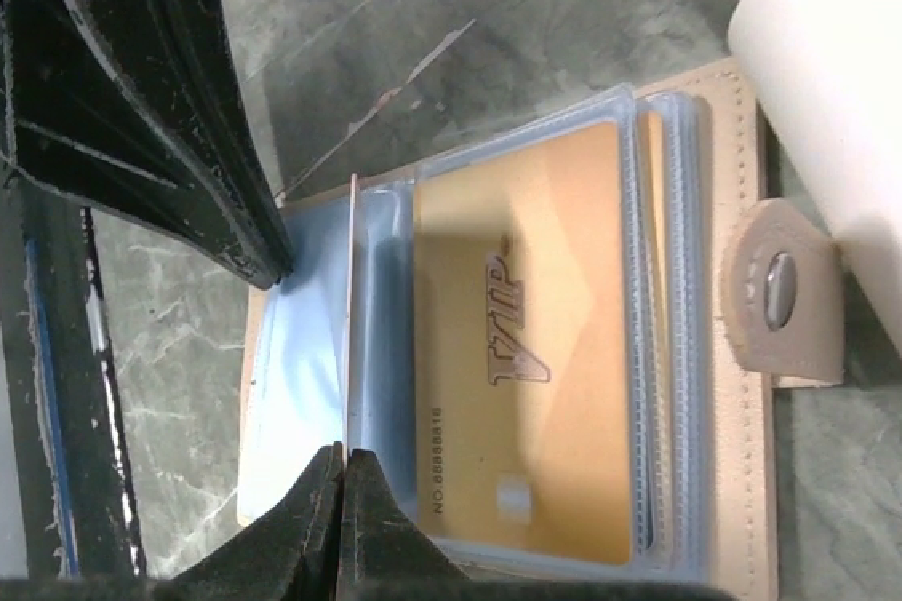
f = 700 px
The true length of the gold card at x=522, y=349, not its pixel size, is 8.5 cm.
